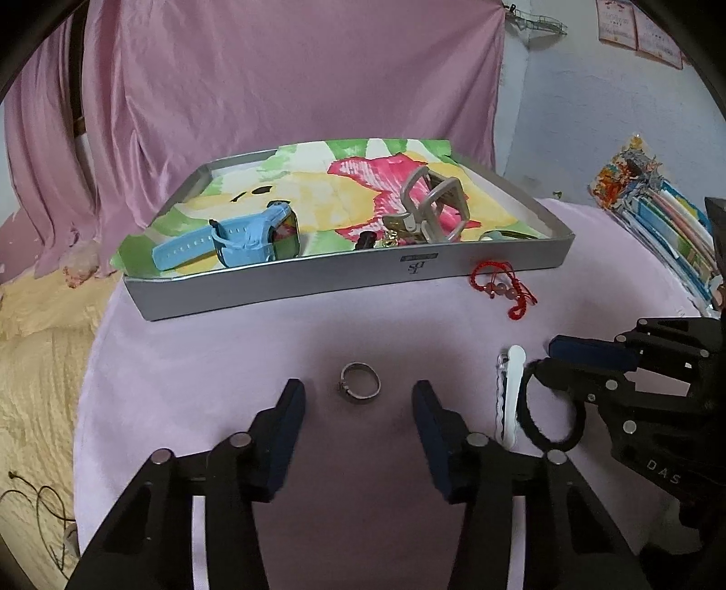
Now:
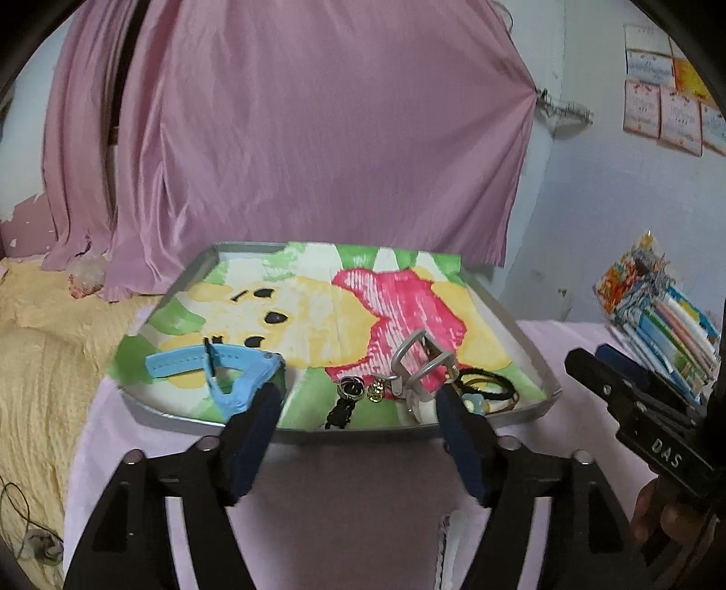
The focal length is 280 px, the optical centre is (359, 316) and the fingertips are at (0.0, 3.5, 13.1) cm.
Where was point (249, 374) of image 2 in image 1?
[259, 216]
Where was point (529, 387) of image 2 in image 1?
[541, 237]
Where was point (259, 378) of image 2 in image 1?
[271, 217]
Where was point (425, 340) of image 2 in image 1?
[429, 176]
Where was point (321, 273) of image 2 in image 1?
[315, 167]
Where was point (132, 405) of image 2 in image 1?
[139, 292]
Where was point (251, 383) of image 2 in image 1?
[263, 221]
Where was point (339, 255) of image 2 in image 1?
[330, 149]
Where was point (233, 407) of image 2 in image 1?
[248, 248]
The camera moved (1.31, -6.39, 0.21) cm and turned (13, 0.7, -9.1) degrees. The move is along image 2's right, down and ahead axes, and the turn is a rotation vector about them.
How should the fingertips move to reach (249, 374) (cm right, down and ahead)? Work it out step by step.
In image 1: (259, 216)
Lens distortion: too large to triangulate
Depth by eye ≈ 14.9 cm
Right of the camera ≈ -6.3 cm
Down from the camera ≈ 3.3 cm
Offset = (right, down, depth) − fingertips = (-6.3, 3.3, 14.9) − (0.0, 3.5, 13.1) = (-6.3, -0.2, 1.8) cm
Is that point where the fingertips would close? no
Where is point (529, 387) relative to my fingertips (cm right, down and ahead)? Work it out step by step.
In image 1: (541, 237)
Lens distortion: too large to triangulate
Depth by eye ≈ 22.6 cm
Right of the camera ≈ 16.3 cm
Down from the camera ≈ 6.8 cm
Offset = (right, down, depth) − fingertips = (16.3, 6.8, 22.6) − (0.0, 3.5, 13.1) = (16.3, 3.3, 9.5) cm
Is that point where the fingertips would close? no
